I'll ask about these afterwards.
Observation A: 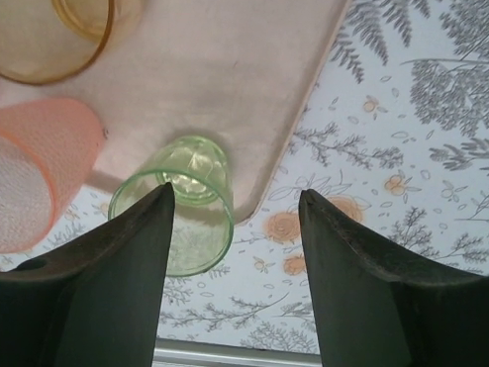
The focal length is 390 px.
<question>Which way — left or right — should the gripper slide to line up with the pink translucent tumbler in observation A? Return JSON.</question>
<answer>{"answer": "left"}</answer>
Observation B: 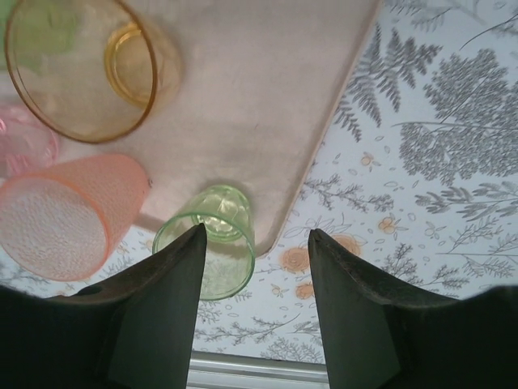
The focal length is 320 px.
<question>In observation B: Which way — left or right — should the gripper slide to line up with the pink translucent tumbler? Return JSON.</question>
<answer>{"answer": "left"}</answer>
